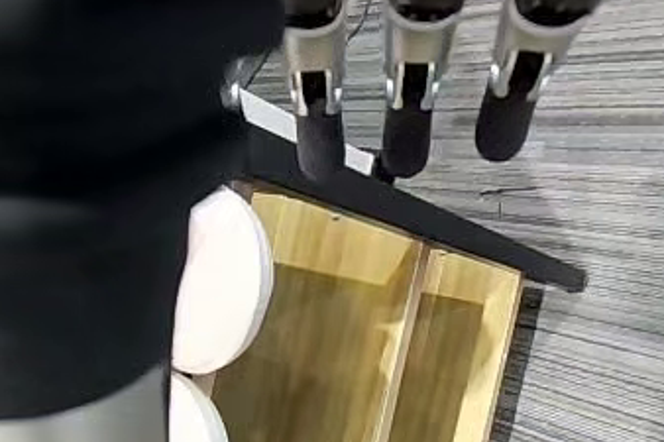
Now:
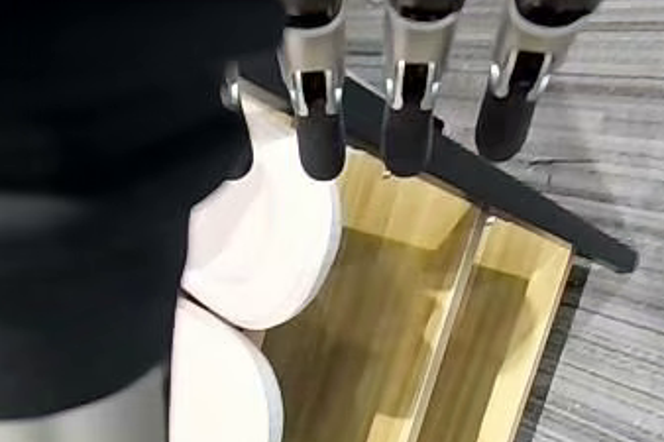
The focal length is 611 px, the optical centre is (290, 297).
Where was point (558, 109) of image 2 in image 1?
hidden
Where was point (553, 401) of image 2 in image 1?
[520, 422]
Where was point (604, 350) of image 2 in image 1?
[563, 368]
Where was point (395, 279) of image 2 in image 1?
[350, 315]
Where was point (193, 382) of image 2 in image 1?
hidden
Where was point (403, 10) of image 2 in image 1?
on the gripper
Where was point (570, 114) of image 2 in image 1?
hidden
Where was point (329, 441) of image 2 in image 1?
out of view
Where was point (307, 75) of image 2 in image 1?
on the gripper
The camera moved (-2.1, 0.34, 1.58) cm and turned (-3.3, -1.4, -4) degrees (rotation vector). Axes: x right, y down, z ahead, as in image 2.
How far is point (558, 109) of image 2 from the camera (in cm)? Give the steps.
In image 1: hidden, so can't triangulate
Depth by eye ≈ 68.1 cm
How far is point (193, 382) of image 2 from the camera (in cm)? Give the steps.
In image 1: hidden, so can't triangulate
Depth by eye ≈ 30.7 cm
